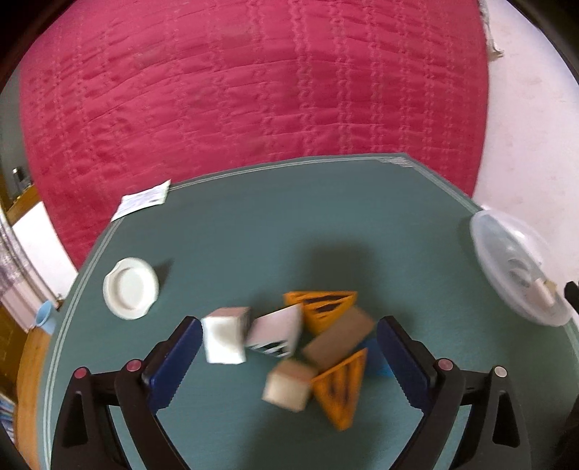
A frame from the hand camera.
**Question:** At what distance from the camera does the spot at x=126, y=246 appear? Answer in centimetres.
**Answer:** Approx. 30.9 cm

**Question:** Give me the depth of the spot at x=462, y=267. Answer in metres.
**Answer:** Approx. 0.221 m

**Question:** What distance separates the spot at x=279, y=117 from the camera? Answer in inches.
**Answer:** Approx. 18.5 in

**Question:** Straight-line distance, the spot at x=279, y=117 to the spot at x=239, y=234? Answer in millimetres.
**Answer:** Approx. 353 mm

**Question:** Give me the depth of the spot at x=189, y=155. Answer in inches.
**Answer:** Approx. 18.7 in

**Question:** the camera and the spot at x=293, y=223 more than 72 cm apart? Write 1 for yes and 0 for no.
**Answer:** 0

